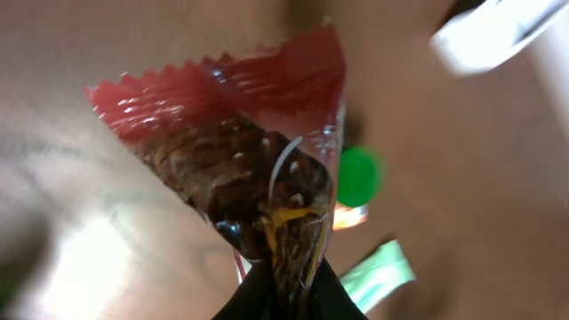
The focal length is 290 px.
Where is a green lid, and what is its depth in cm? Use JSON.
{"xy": [360, 179], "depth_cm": 35.3}
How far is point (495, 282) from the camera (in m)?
0.55
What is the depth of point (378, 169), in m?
0.36
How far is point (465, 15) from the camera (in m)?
0.35
